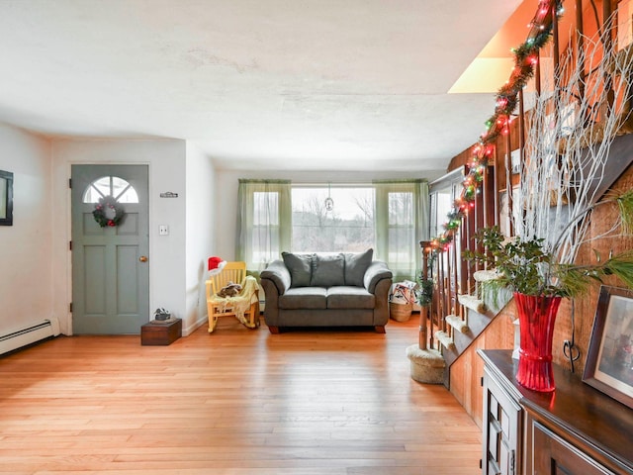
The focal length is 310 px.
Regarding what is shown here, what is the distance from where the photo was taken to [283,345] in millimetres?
3373

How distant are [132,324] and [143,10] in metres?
3.33

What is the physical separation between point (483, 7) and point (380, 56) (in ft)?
1.96

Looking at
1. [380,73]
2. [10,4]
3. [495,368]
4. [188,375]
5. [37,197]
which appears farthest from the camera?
[37,197]

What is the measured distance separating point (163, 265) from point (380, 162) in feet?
11.0

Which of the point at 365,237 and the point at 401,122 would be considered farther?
the point at 365,237

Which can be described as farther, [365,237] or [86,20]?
[365,237]

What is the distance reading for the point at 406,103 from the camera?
8.71 feet

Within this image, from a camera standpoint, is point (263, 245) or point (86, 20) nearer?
point (86, 20)

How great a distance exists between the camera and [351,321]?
379cm

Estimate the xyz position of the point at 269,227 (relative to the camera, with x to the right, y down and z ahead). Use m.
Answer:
(-0.74, -0.16, 4.84)

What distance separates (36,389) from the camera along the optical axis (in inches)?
95.8

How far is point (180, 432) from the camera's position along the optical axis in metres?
1.91

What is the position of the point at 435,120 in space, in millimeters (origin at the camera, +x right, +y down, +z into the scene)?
(1197, -1177, 3072)

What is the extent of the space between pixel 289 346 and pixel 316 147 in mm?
2455

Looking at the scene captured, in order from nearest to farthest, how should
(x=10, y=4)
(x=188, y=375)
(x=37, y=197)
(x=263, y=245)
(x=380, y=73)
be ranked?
1. (x=10, y=4)
2. (x=380, y=73)
3. (x=188, y=375)
4. (x=37, y=197)
5. (x=263, y=245)

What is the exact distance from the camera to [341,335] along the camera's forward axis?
3707 mm

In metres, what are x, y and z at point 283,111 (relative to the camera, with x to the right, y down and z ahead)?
(-0.30, -1.15, 2.80)

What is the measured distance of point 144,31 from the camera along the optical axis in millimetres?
1696

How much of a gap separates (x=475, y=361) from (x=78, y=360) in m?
3.52

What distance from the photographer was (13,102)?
2617 mm

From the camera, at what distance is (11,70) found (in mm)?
2111

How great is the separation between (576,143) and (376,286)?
2.94 m
